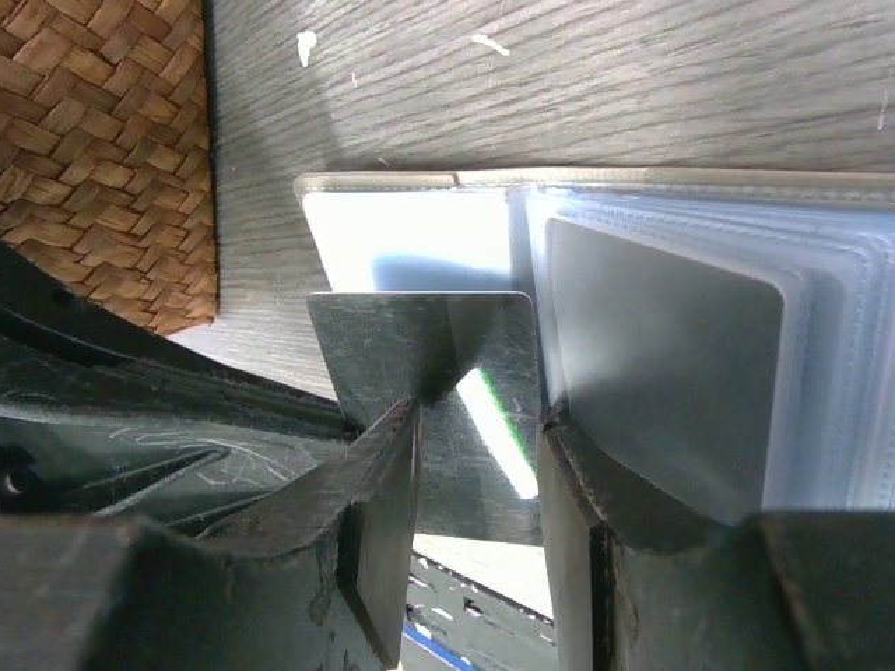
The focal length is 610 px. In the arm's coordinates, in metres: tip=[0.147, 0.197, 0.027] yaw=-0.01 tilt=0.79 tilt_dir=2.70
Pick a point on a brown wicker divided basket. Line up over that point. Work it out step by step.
Brown wicker divided basket: at (58, 97)
Going straight down, the gripper lands at: (489, 407)
Gap right in the image: about -0.117 m
Gap up in the image: about 0.065 m
Image right, in the arm's axes = (cos(yaw), sin(yaw)) = (cos(-0.01), sin(-0.01)) = (1.000, -0.010)
Image up, in the arm's axes = (-sin(yaw), cos(yaw)) = (0.010, 1.000)
Move = gap right * image right + gap up * image up = -0.117 * (1.000, -0.010) + 0.065 * (0.010, 1.000) = (-0.116, 0.066) m
Target = tip + move = (0.147, 0.197) + (-0.116, 0.066) = (0.031, 0.263) m
Length of the move = sqrt((-0.116)^2 + 0.066^2) = 0.133 m
Lined up before moving (within 0.02 m)? 0.133 >= 0.02, so no
